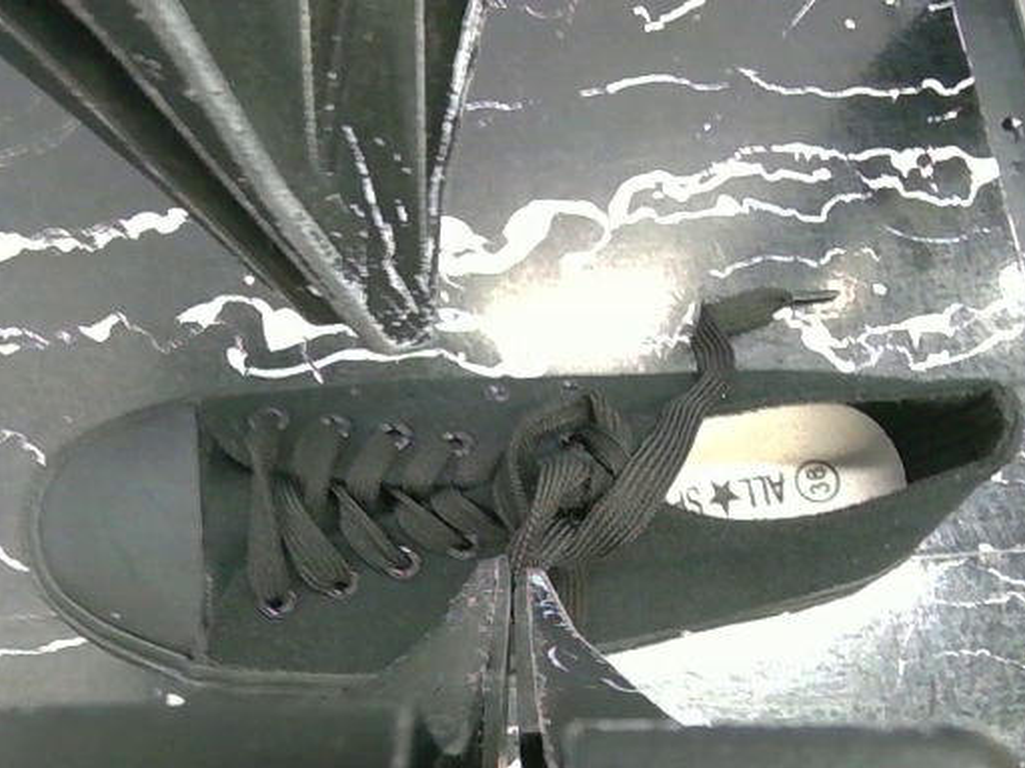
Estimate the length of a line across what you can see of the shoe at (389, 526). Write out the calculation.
Actual size ≈ 24.0 cm
Opposite edges: (44, 593), (1015, 406)
Size in the image = √((1015 - 44)² + (593 - 406)²) = 989 px
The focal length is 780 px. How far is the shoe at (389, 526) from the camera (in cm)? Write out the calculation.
Depth = focal length · actual size / size in the image = 780 · 24.0 / 989 = 18.9 cm
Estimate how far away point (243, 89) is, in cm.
10.1
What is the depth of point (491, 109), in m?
0.280
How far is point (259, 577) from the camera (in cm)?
19.1
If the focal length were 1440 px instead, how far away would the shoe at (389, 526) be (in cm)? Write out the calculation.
Depth = focal length · actual size / size in the image = 1440 · 24.0 / 989 = 34.9 cm
